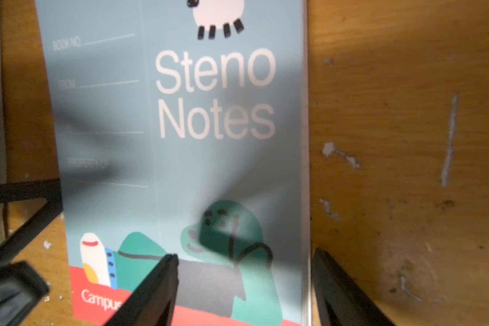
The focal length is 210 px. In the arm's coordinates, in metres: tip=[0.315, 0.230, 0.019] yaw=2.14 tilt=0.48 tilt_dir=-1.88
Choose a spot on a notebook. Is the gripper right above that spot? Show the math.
Notebook: at (173, 43)
Where the gripper would land: (244, 256)
Offset right in the picture: about -0.035 m
Offset up in the picture: about 0.096 m
Picture right, in the arm's axes = (cos(yaw), sin(yaw)) = (cos(2.14), sin(2.14)) = (-0.539, 0.842)
Picture up, in the arm's axes = (-sin(yaw), cos(yaw)) = (-0.842, -0.539)
Move = offset right * picture right + offset up * picture up = -0.035 * (-0.539, 0.842) + 0.096 * (-0.842, -0.539) = (-0.062, -0.081) m
New position = tip + move = (0.315, 0.230) + (-0.062, -0.081) = (0.253, 0.149) m
Length of the move = sqrt((-0.062)^2 + (-0.081)^2) = 0.102 m
Lined up (within 0.02 m)? 0.102 >= 0.02, so no
